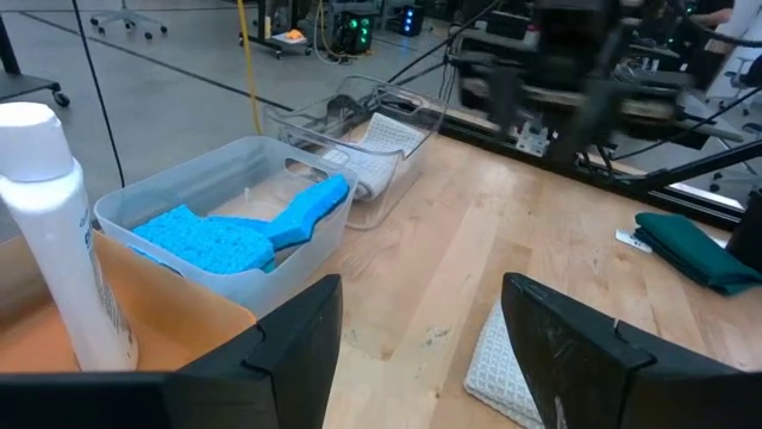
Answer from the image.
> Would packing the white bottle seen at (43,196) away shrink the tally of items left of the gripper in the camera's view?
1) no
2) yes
2) yes
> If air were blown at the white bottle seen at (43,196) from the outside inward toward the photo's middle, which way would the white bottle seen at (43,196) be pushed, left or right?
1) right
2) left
1) right
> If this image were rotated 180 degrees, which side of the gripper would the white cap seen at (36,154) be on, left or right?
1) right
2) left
1) right
